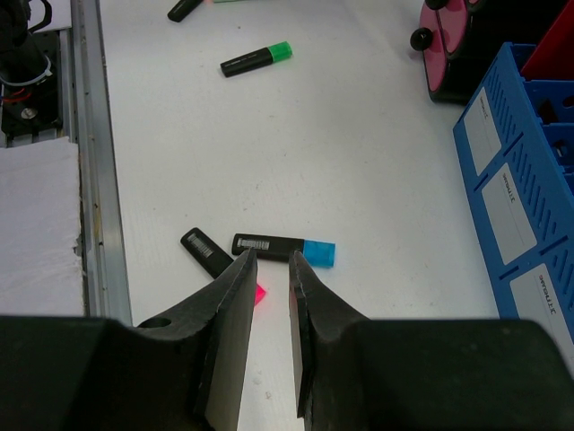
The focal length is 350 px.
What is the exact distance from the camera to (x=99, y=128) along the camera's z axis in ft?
1.52

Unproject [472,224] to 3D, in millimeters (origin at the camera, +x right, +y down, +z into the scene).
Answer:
(207, 4, 391)

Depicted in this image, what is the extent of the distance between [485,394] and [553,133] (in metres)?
0.36

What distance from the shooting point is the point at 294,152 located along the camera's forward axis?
1.427 feet

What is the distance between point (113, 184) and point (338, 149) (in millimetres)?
276

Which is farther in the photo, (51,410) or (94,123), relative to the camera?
(94,123)

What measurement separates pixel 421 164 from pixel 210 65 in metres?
0.33

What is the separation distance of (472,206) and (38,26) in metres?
0.68

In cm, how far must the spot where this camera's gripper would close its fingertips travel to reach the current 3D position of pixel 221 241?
23.5

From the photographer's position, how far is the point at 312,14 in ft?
1.88

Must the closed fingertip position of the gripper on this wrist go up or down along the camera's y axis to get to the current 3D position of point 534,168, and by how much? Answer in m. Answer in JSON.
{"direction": "up", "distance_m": 0.061}

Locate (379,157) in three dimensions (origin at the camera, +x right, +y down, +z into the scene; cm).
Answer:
(11.4, -7.8, 43.3)

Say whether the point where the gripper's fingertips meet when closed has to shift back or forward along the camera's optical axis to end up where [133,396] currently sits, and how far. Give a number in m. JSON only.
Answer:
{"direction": "back", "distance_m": 0.105}

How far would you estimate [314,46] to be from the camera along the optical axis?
535mm

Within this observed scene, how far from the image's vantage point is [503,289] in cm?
33.7

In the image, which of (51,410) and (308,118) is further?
(308,118)

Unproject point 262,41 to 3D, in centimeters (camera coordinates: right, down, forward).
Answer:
(-3.8, -27.5, 53.8)

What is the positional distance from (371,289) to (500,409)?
1.101ft

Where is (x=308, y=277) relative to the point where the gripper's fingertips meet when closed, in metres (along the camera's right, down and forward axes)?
(0.013, 0.002, -0.035)

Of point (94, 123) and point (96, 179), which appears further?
point (94, 123)

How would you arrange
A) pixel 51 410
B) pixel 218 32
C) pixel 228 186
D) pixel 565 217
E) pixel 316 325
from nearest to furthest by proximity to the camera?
pixel 51 410, pixel 316 325, pixel 565 217, pixel 228 186, pixel 218 32

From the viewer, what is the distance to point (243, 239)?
0.36m

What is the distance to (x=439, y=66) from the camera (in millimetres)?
454

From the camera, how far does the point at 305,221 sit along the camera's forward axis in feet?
1.28

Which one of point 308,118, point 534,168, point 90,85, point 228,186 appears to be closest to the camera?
point 534,168

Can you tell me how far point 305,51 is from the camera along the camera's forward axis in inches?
20.77

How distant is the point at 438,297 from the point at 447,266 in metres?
0.04
